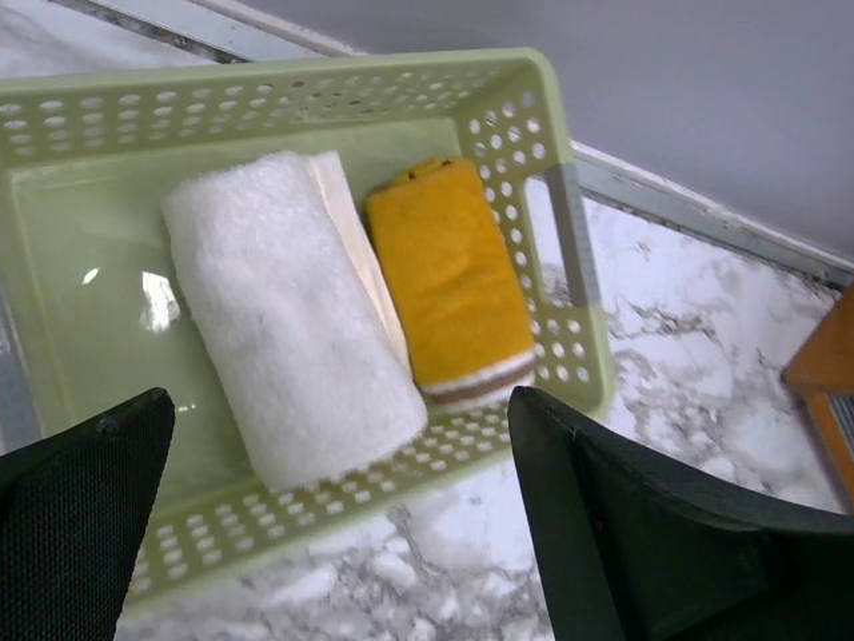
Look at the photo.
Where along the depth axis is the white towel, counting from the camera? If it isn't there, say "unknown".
10.8 inches
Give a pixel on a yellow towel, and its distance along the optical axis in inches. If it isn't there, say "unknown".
(450, 286), 12.7 inches
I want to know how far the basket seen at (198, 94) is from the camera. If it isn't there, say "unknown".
9.9 inches
